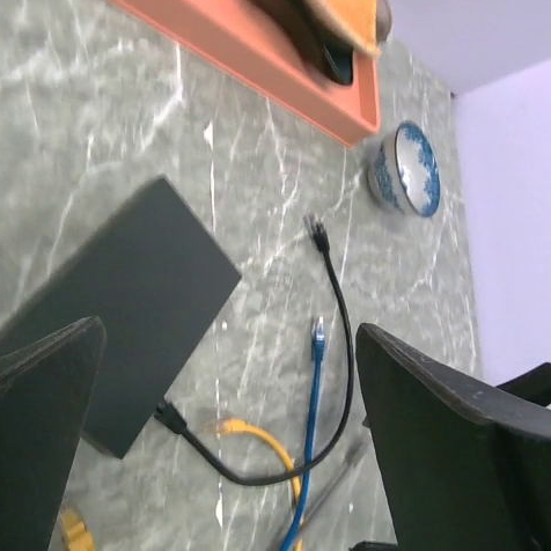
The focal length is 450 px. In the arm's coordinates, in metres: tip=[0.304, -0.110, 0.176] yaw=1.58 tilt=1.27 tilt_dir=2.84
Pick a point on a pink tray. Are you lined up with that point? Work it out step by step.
Pink tray: at (219, 27)
Going straight down, the gripper lands at: (34, 355)
Error right in the picture ≈ 0.091 m
Error up in the picture ≈ 0.265 m
Picture right, in the arm's axes = (cos(yaw), sin(yaw)) = (cos(1.58), sin(1.58)) = (-0.009, 1.000)
Picture up, in the arm's axes = (-sin(yaw), cos(yaw)) = (-1.000, -0.009)
Move = error right × picture right + error up × picture up = 0.091 × (-0.009, 1.000) + 0.265 × (-1.000, -0.009) = (-0.266, 0.089) m
Goal = tip + move = (0.304, -0.110) + (-0.266, 0.089) = (0.038, -0.021) m
Distance to move = √((-0.266)² + 0.089²) = 0.280 m
Lined up (within 0.02 m)? 0.280 ≥ 0.02, so no
